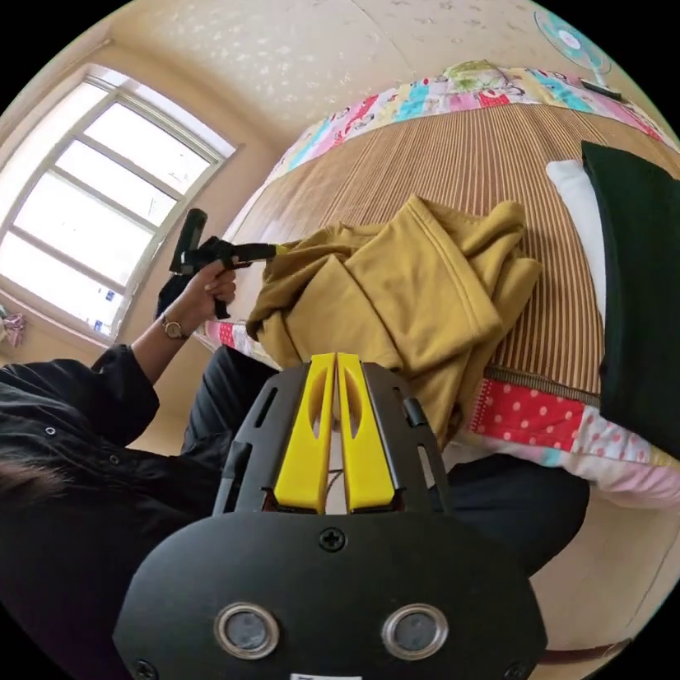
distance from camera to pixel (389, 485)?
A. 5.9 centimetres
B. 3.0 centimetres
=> A
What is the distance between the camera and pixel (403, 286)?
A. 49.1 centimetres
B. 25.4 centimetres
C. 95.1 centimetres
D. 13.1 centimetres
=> B
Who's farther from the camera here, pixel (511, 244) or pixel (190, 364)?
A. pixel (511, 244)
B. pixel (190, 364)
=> B
